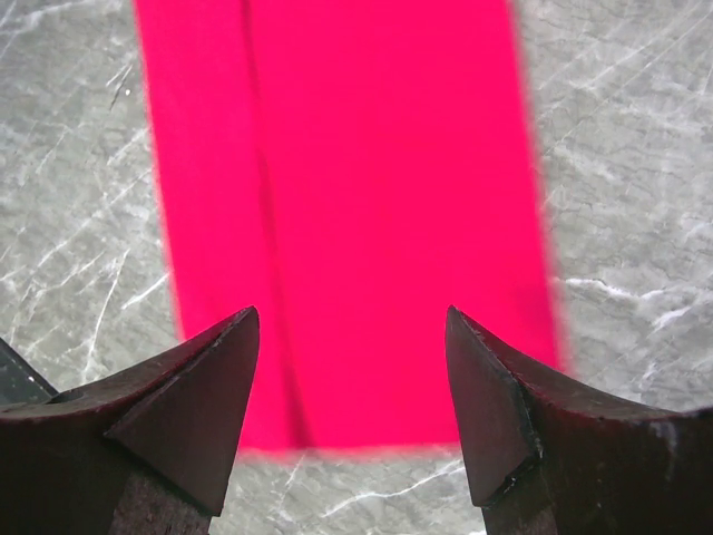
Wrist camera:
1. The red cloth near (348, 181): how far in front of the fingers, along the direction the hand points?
0.151m.
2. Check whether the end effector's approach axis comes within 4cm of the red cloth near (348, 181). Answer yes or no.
No.
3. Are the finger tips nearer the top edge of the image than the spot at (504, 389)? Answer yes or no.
Yes.
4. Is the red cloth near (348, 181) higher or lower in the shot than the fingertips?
Higher.
